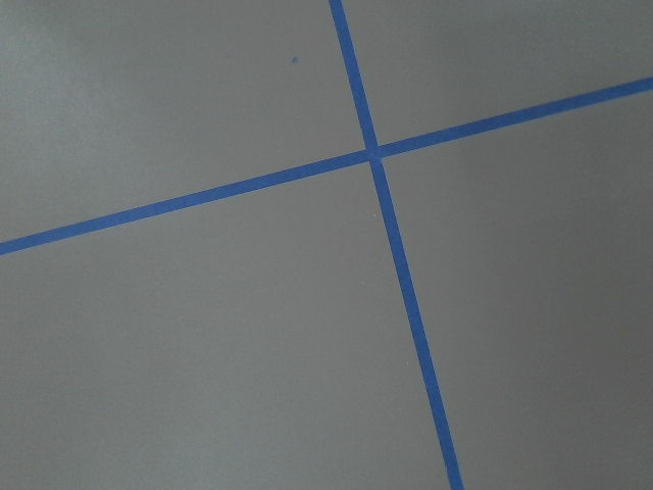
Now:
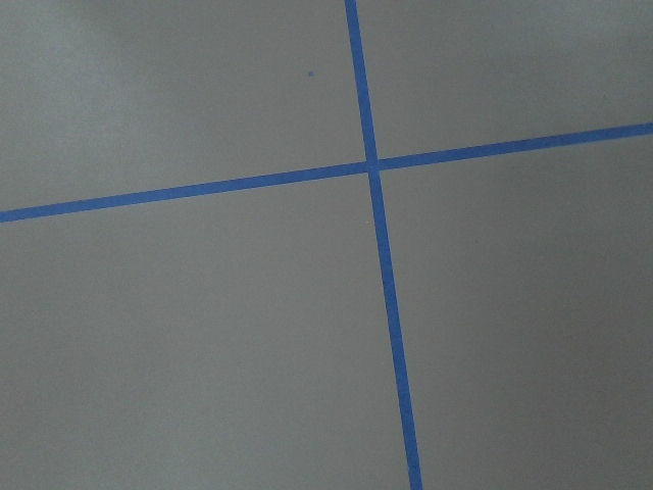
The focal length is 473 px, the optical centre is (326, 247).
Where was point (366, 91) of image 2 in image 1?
[358, 72]
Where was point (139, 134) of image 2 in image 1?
[116, 147]
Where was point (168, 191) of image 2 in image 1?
[157, 206]
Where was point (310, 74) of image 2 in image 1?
[294, 60]
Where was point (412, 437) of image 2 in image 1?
[447, 435]
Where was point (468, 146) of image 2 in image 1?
[475, 120]
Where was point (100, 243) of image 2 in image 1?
[91, 270]
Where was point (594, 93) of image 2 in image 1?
[605, 47]
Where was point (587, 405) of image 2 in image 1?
[626, 382]
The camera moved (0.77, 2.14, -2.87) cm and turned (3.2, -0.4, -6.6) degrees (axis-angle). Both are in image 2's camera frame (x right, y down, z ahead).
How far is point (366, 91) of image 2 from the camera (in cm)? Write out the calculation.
In image 1: (358, 72)
Lens distortion: small
With the camera's turn undone = (358, 72) rotated by (-3.2, 0.4, 6.6) degrees = (379, 106)
Disparity in y = 106 − 91 = 15 px
Pixels from centre = 106 − 247 = -141 px
Depth = (focal length × move down − pixels from centre × move ahead) / disparity = (473 × 2.14 − (-141) × (-2.87)) / 15 = (1012.22 − 404.67) / 15 = 607.55 / 15 = 40.5 cm
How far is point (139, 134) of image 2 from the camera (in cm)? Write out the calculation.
In image 1: (116, 147)
Lens distortion: small
With the camera's turn undone = (116, 147) rotated by (-3.2, 0.4, 6.6) degrees = (133, 152)
Disparity in y = 152 − 134 = 18 px
Pixels from centre = 152 − 247 = -95 px
Depth = (focal length × move down − pixels from centre × move ahead) / disparity = (473 × 2.14 − (-95) × (-2.87)) / 18 = (1012.22 − 272.65) / 18 = 739.57 / 18 = 41.1 cm
